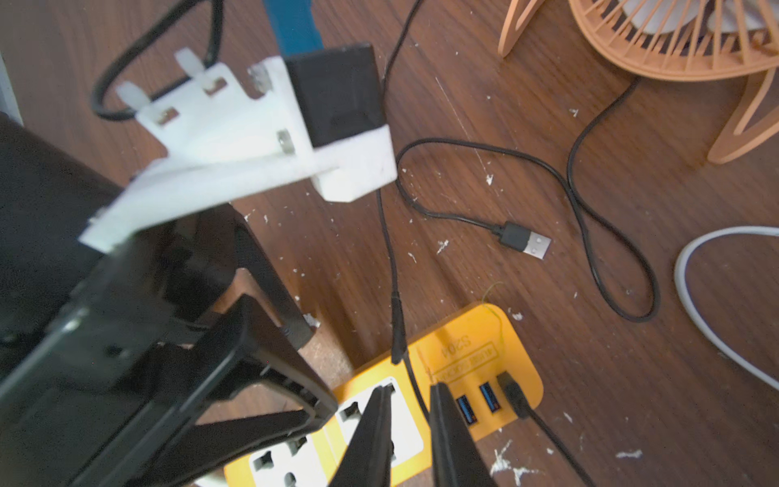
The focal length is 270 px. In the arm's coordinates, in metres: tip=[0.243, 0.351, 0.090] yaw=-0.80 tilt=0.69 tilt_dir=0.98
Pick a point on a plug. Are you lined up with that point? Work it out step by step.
Plug: pixel (517, 237)
Spot straight below the gripper: (412, 374)
Offset right in the image: about 0.058 m
Offset up in the image: about 0.067 m
Image right, in the arm's axes = (cos(yaw), sin(yaw)) = (cos(-0.80), sin(-0.80)) = (0.697, -0.717)
Image up, in the arm's axes = (-sin(yaw), cos(yaw)) = (0.717, 0.697)
Move = offset right * image right + offset up * image up = 0.058 * (0.697, -0.717) + 0.067 * (0.717, 0.697) = (0.088, 0.005) m
Target = tip + move = (0.243, 0.351) + (0.088, 0.005) = (0.331, 0.356) m
Length of the move = sqrt(0.088^2 + 0.005^2) = 0.088 m
Lined up (within 0.02 m)? 0.088 >= 0.02, so no
